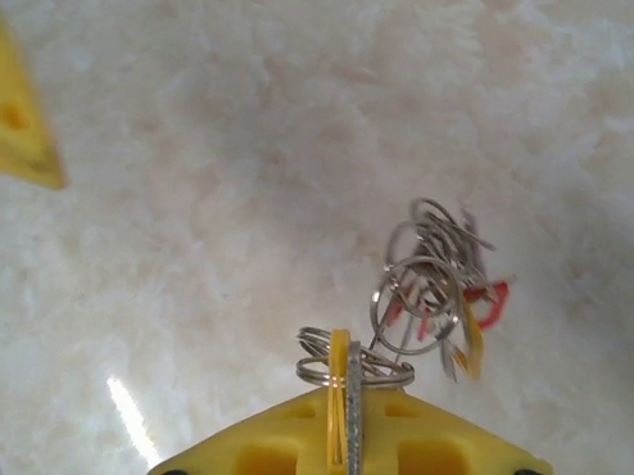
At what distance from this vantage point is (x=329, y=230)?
0.360 m

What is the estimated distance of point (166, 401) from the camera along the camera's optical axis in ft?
1.092

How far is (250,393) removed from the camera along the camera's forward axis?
326mm

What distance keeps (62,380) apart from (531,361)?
30.6 centimetres

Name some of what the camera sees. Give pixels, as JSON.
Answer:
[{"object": "keys", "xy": [479, 306]}]

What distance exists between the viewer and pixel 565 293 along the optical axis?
1.039 feet

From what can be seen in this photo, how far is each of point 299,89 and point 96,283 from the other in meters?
0.214

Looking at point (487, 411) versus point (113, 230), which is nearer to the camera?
point (487, 411)

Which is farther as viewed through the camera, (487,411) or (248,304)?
(248,304)

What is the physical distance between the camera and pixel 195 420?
1.067 ft

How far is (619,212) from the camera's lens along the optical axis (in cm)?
33.0

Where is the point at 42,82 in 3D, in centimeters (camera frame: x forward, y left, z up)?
(45.7, 24.2, 13.7)

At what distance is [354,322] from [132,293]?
0.159 meters

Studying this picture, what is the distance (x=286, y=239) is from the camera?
36.2 centimetres

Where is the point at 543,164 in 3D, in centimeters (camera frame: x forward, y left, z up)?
(35.2, -16.3, 5.2)

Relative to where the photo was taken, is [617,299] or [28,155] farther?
[617,299]

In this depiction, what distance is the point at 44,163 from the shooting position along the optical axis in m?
0.116

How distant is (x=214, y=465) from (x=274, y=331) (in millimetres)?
274
